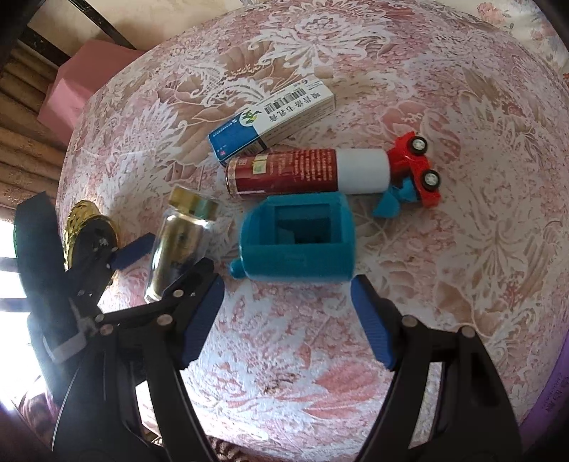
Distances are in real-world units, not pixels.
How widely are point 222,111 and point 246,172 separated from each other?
4.16 inches

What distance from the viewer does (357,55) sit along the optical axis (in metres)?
0.17

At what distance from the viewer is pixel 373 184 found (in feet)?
0.46

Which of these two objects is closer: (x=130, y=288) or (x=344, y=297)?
(x=344, y=297)

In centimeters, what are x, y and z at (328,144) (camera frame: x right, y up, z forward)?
(3.5, 6.6, 17.2)

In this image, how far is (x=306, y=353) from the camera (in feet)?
0.50

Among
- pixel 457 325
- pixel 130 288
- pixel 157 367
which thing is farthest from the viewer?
pixel 130 288

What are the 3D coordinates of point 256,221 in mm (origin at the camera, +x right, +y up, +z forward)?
(-15, 1, 110)

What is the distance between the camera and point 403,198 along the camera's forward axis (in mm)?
138

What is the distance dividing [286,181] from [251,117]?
6.9 centimetres

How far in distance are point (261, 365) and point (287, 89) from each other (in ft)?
0.79

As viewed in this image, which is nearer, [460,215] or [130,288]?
[460,215]

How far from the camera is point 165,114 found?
0.743 ft

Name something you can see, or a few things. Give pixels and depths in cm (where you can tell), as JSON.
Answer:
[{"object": "square hollow", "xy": [299, 238]}, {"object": "bottle", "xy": [178, 245], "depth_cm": 14.9}, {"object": "pink block", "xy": [82, 82]}, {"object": "white cap", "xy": [364, 171], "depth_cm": 13.6}, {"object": "red toy car", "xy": [416, 167], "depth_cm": 12.4}, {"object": "blue-and-white box", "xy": [274, 117], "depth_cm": 16.2}]

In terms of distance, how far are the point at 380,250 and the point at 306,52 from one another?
219mm

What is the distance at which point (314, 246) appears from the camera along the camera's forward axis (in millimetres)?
92

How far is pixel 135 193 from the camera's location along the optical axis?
0.22 meters

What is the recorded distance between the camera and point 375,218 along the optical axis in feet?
0.51
